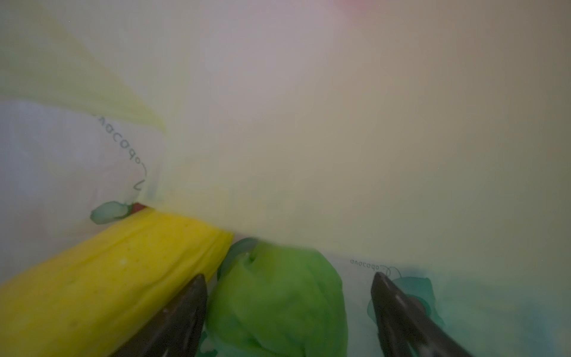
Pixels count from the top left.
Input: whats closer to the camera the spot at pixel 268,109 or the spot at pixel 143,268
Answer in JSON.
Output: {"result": "spot at pixel 143,268"}
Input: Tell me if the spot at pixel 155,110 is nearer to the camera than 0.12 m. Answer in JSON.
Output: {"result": false}
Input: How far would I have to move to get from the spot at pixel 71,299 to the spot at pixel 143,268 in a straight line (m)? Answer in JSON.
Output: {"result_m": 0.021}
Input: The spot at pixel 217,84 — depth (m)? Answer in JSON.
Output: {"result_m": 0.180}
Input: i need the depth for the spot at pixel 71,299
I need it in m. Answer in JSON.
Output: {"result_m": 0.071}
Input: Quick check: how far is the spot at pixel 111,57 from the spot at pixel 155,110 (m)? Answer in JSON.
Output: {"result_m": 0.049}
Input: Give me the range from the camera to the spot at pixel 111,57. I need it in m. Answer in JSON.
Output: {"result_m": 0.150}
